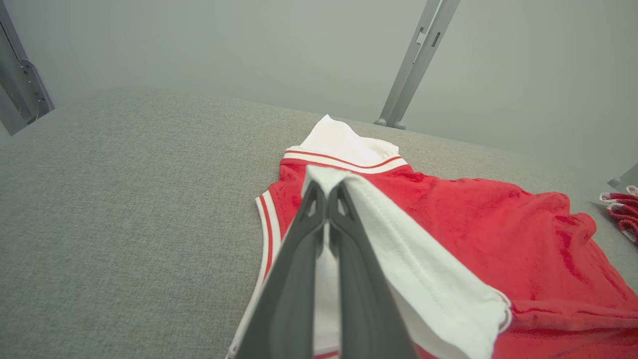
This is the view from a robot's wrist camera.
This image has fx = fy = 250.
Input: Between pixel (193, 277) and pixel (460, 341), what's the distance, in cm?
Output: 17.3
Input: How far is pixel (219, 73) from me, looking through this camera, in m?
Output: 0.643
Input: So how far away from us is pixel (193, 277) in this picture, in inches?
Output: 7.0
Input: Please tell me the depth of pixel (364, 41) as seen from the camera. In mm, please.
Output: 607
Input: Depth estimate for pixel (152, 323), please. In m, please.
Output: 0.152
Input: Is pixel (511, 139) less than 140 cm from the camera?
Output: Yes.
